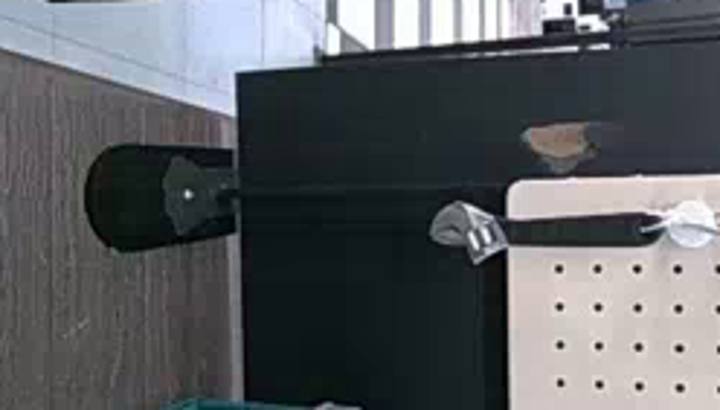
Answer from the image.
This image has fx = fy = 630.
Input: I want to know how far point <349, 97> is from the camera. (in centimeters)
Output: Looks like 54.7 cm.
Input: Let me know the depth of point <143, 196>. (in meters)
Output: 0.503 m from the camera.
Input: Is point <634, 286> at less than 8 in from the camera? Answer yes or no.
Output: No.
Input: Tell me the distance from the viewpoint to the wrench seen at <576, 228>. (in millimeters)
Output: Close to 440 mm.
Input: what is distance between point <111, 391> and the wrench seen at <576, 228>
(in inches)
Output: 14.1 in
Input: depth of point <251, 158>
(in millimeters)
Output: I'd estimate 580 mm.
